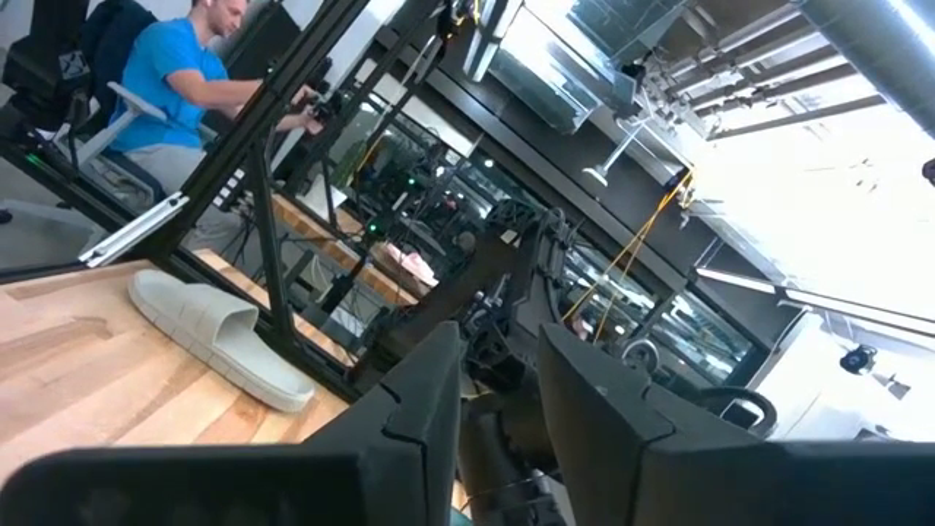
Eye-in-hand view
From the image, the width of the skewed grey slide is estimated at 0.083 meters.
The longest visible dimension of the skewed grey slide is 0.263 meters.
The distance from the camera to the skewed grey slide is 0.555 meters.
